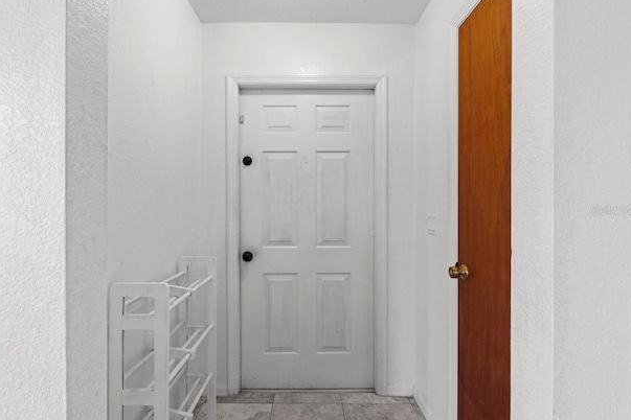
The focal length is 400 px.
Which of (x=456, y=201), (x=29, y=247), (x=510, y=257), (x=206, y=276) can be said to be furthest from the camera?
(x=206, y=276)

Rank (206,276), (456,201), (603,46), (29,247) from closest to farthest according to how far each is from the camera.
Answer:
(29,247) → (603,46) → (456,201) → (206,276)

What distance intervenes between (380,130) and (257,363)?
1660mm

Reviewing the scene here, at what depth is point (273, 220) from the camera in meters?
2.56

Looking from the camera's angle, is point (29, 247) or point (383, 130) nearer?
point (29, 247)

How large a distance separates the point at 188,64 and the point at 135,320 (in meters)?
1.47

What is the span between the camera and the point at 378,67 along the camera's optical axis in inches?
98.3

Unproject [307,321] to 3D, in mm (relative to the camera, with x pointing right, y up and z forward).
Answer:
(-54, -713, 2584)

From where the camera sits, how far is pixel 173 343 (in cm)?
201

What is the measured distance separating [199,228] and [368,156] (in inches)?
45.1

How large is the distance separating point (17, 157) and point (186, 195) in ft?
4.92

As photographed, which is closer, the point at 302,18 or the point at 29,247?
the point at 29,247

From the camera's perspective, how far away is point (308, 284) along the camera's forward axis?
101 inches

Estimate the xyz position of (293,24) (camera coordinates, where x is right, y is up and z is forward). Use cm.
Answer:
(-14, 114, 247)

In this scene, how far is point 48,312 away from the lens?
769 mm

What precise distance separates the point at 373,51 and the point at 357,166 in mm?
712

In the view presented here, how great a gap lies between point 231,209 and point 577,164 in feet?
6.24

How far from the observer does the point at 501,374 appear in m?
1.42

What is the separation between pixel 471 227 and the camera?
5.51 feet

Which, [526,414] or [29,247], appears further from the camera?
[526,414]

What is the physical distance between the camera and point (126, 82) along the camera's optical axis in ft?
4.94

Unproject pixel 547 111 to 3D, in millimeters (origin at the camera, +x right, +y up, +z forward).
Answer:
(535, 228, 939)

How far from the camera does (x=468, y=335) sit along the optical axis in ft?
5.59
